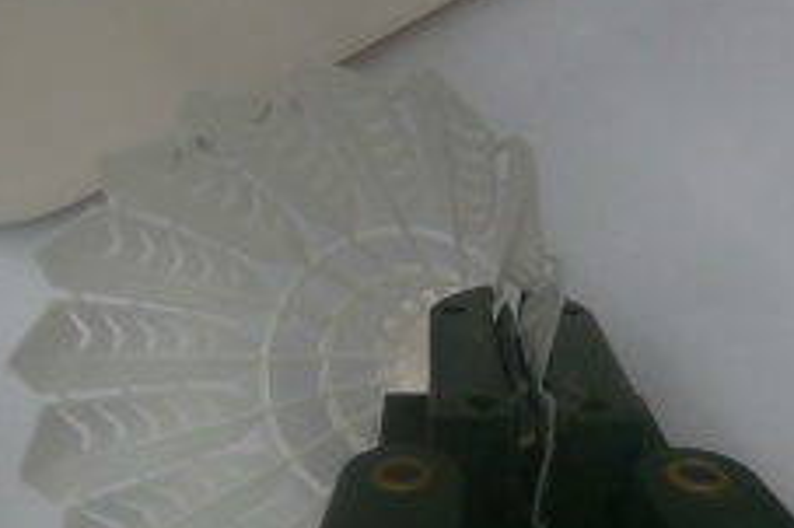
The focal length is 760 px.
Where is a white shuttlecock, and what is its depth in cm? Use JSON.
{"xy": [334, 204], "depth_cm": 16.0}
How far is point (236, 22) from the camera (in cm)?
14.6
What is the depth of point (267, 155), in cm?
15.0
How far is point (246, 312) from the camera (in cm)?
15.6
